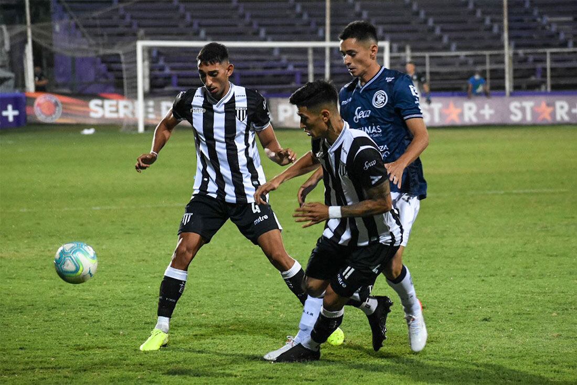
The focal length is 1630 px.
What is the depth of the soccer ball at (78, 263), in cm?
1116.4
